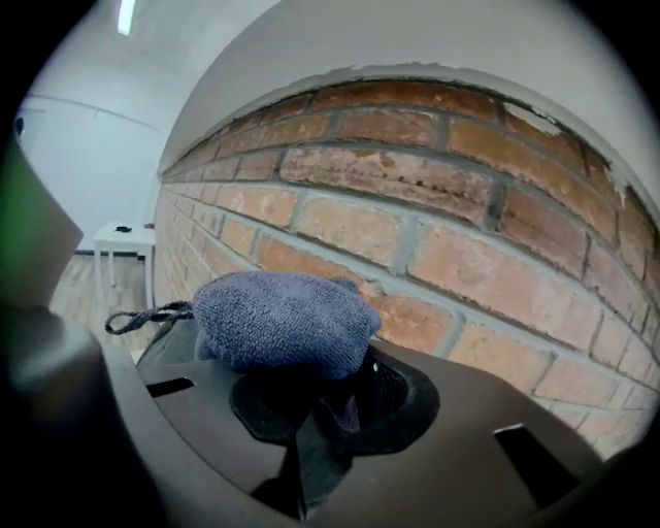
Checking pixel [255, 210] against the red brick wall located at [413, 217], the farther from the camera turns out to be pixel [255, 210].
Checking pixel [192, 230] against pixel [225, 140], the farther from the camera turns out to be pixel [192, 230].
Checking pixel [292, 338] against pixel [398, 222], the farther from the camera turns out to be pixel [398, 222].
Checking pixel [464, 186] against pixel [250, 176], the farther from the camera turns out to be pixel [250, 176].
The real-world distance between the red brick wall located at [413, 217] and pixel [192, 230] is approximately 51.1 cm.
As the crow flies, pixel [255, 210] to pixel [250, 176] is 6.9 cm.
